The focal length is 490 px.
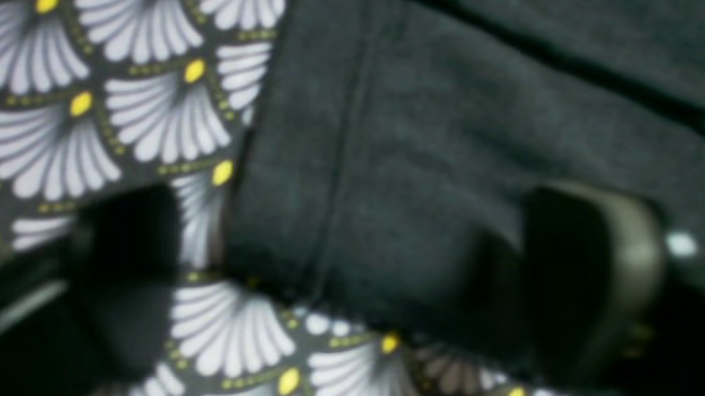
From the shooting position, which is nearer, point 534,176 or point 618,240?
point 618,240

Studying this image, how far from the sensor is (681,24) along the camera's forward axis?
0.153 m

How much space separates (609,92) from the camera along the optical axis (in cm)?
14.6

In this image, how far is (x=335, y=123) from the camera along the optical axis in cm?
12.7

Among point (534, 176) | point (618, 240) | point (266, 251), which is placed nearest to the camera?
point (618, 240)

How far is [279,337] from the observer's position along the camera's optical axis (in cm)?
11.7

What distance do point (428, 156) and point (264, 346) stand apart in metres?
0.064

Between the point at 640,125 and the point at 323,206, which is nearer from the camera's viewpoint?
the point at 323,206

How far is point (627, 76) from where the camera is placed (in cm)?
14.6

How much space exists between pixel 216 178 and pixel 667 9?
144 millimetres

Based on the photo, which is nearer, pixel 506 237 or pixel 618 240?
pixel 618 240

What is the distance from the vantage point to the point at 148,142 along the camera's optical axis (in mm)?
121

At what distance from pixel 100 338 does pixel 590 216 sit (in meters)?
0.078

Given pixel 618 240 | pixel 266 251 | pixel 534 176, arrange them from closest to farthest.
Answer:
pixel 618 240 < pixel 266 251 < pixel 534 176

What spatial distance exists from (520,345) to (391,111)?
0.070m

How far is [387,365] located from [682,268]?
73 mm

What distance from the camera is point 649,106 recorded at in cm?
14.7

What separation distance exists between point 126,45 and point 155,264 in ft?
0.216

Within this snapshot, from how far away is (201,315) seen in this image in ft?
0.378

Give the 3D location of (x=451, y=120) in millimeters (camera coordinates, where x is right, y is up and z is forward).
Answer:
(27, 20, 133)

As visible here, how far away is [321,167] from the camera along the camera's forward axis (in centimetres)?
12.2

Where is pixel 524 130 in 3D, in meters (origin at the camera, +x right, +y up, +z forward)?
(0.047, 0.018, 0.135)

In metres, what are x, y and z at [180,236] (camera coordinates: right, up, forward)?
(-0.040, -0.009, 0.112)
